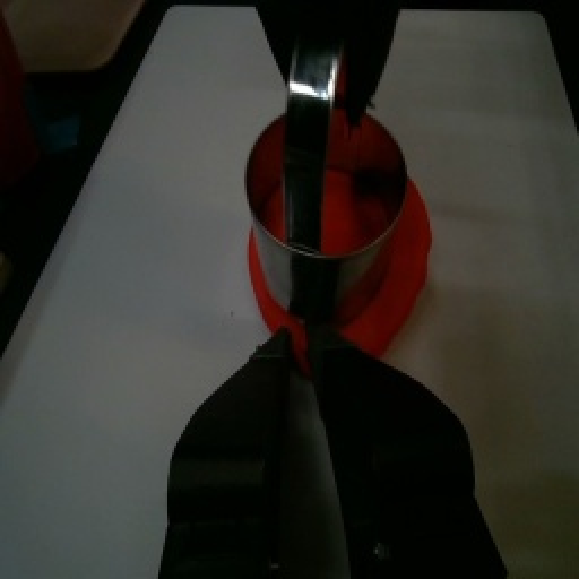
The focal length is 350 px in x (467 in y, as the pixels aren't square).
Tell me if the white cutting board at (136, 204) is beyond 15 centimetres from the camera.
A. Yes
B. No
A
I'd like the distance from the camera to pixel (335, 453).
A. 16.0 centimetres
B. 11.4 centimetres
B
Based on this photo, what's the distance between the white cutting board at (136, 204) and pixel (559, 548)?
A. 5.4 centimetres
B. 10.7 centimetres
C. 21.2 centimetres
D. 2.7 centimetres
C
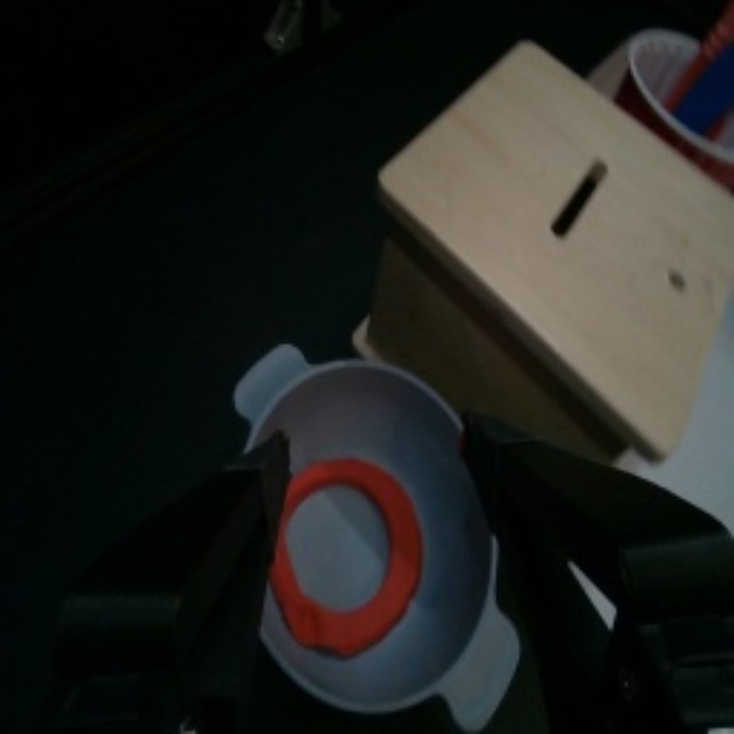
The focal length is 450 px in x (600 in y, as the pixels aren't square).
Tell me if pixel (156, 612) is beyond 9 centimetres from the camera.
A. Yes
B. No
B
I'd like the distance from the camera to pixel (606, 248).
A. 10.0 centimetres
B. 14.9 centimetres
C. 22.1 centimetres
C
Based on this photo, what's the distance between pixel (637, 199) and pixel (474, 75)?
A. 31.7 centimetres
B. 19.6 centimetres
C. 51.3 centimetres
D. 12.1 centimetres
A
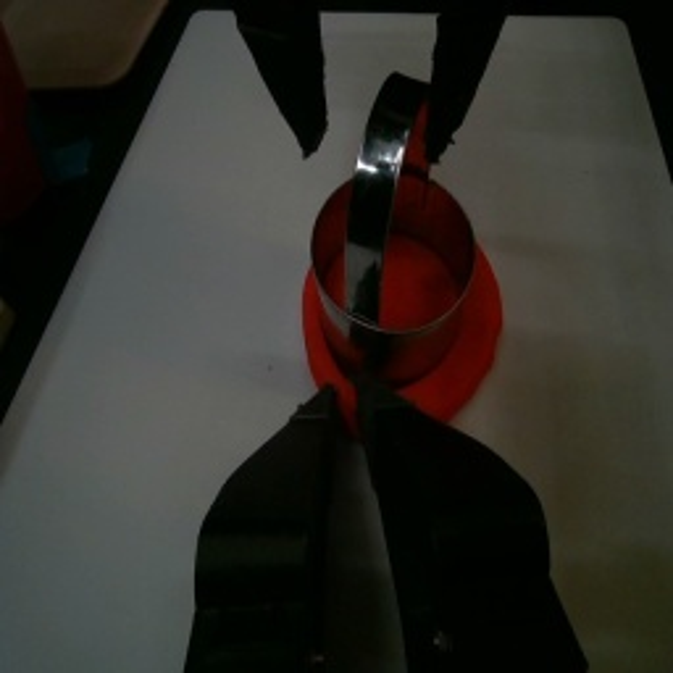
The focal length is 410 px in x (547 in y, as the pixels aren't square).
Tell me if pixel (464, 169) is beyond 30 centimetres from the camera.
A. Yes
B. No
B
I'd like the distance from the camera to pixel (335, 429).
A. 14.1 centimetres
B. 30.2 centimetres
C. 6.6 centimetres
D. 64.6 centimetres
A
Based on this photo, what's the distance between pixel (608, 537) and pixel (335, 429)?
A. 9.1 centimetres
B. 18.8 centimetres
C. 38.8 centimetres
A
